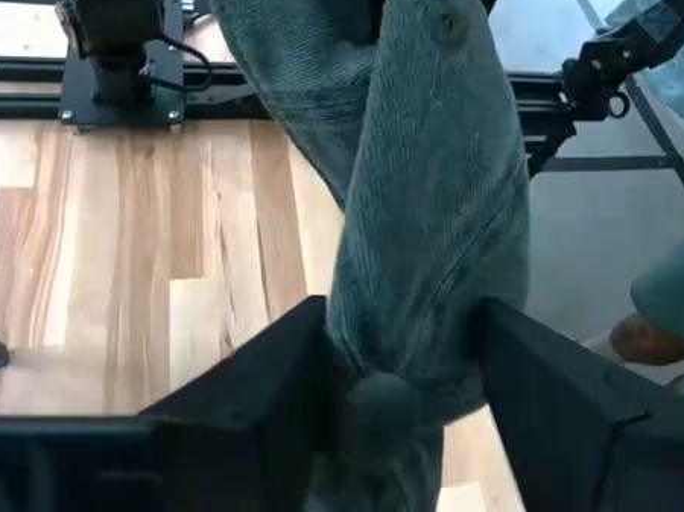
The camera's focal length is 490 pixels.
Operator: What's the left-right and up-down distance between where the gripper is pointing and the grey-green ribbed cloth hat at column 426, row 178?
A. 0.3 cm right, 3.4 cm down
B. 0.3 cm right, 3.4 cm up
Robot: B
